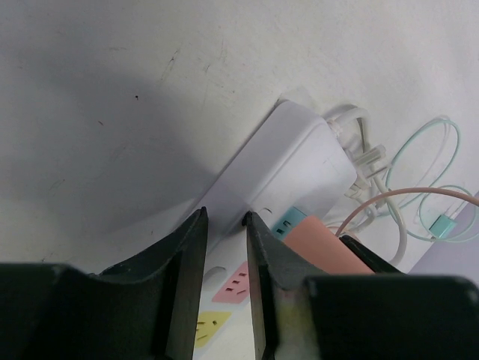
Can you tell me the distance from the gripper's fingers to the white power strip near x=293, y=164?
Roughly 4.3 centimetres
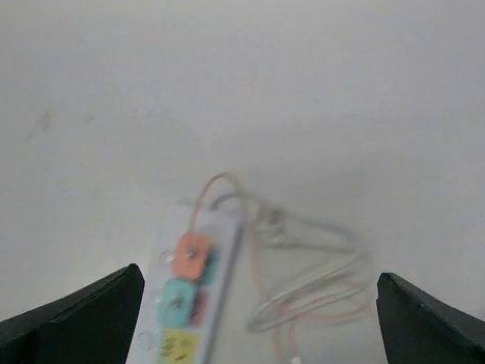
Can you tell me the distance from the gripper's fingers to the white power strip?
Roughly 28.2 centimetres
